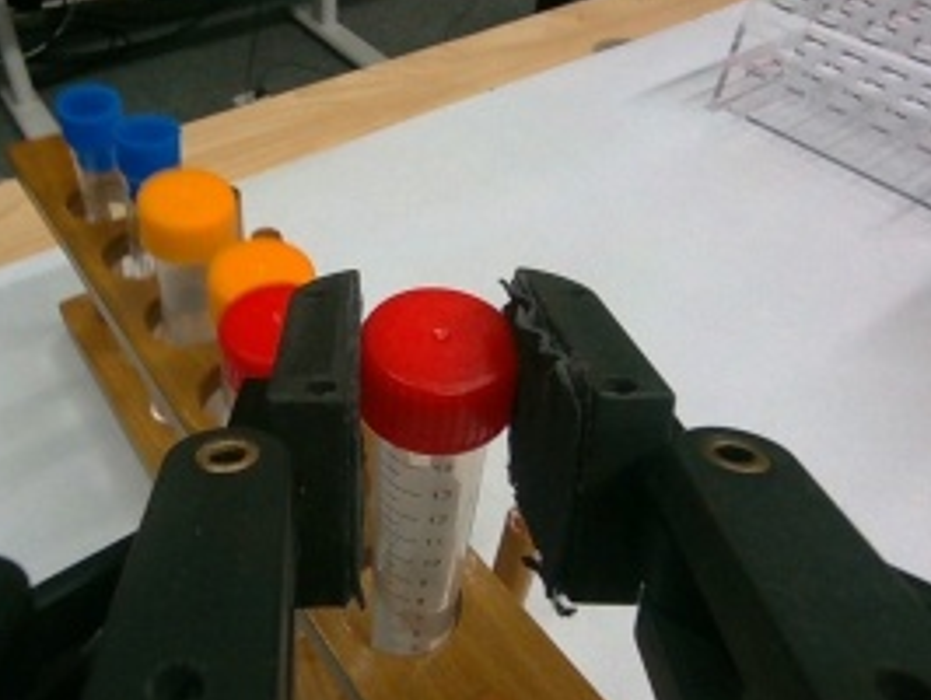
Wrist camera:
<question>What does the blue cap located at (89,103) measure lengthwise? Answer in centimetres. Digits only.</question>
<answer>2.2</answer>
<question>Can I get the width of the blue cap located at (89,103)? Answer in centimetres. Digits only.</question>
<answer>1.5</answer>
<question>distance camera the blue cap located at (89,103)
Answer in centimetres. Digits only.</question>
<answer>20.3</answer>
